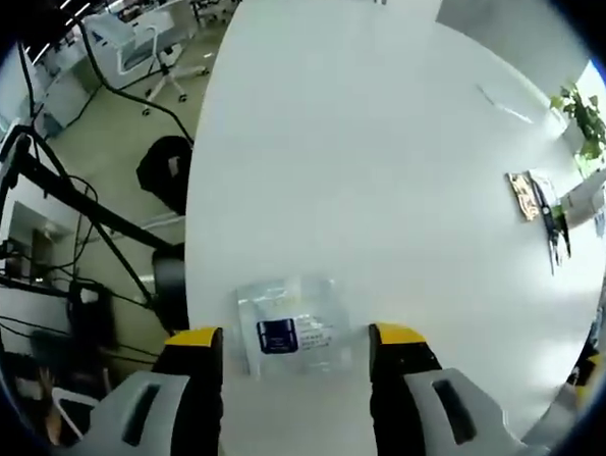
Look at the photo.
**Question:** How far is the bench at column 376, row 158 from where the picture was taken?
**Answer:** 15.7 cm

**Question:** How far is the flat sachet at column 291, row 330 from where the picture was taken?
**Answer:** 11.8 cm

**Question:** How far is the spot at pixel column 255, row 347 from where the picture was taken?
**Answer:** 11.5 cm

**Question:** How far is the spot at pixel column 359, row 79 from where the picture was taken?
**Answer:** 19.3 cm

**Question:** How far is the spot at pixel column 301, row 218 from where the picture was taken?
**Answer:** 14.1 cm

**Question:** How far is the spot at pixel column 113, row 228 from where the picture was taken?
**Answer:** 33.1 cm

